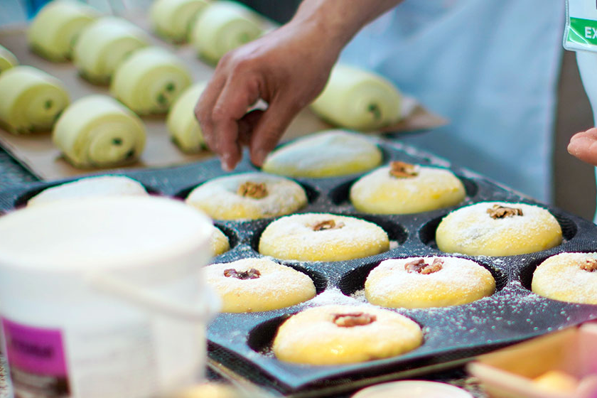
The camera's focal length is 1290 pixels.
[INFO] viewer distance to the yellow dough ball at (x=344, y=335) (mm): 813
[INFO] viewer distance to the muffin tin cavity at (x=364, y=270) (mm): 989
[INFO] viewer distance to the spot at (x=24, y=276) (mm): 553
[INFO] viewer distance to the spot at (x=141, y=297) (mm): 547
